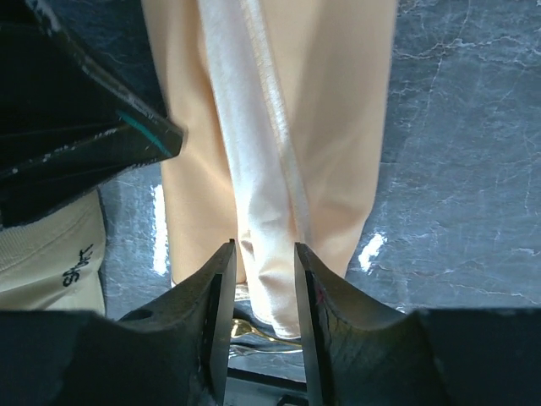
Input: How far would the fingers have to move in a straight line to touch the fork at pixel x=237, y=350? A rough figure will do. Tell me briefly.
Output: Something like 191 mm.
Input: Which is the shorter reach from the fingertips, the tan cap or the gold spoon at pixel x=241, y=327? Answer in a sentence.
Output: The tan cap is the closer one.
